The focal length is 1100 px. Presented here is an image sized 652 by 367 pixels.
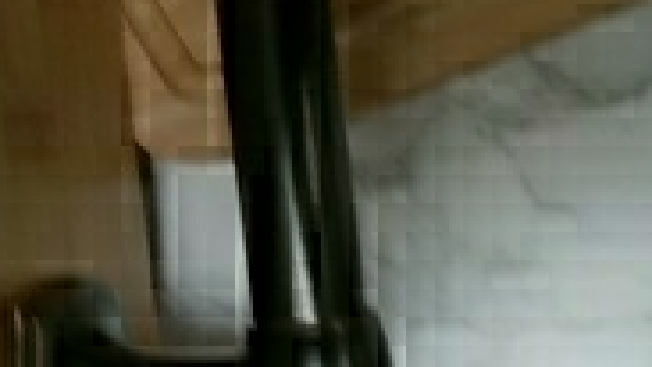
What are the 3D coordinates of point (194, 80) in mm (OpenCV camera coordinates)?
(-33, -26, 272)

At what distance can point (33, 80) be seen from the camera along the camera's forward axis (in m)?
0.219

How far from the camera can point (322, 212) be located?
199mm

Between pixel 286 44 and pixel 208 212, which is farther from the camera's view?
pixel 208 212

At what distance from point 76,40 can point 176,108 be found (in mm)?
36

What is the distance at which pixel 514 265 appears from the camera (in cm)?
26.9

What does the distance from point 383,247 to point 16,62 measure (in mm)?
105

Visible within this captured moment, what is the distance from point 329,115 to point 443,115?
0.075 meters

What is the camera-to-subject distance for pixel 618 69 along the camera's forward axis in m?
0.265

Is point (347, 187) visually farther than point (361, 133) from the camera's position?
No

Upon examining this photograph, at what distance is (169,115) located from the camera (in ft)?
0.897

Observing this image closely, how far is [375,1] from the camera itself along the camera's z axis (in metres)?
0.266

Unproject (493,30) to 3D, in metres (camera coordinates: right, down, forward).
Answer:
(0.040, -0.036, 0.262)

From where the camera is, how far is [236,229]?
0.916 feet

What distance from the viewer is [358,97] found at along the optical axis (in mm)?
269

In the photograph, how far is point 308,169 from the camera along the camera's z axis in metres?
0.199

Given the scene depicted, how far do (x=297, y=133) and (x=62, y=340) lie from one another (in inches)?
2.25

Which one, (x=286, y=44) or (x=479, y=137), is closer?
(x=286, y=44)

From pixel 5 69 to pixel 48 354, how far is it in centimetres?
5.5

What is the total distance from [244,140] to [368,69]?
0.074 metres

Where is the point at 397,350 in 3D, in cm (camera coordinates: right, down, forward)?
(1.8, 4.1, 27.4)
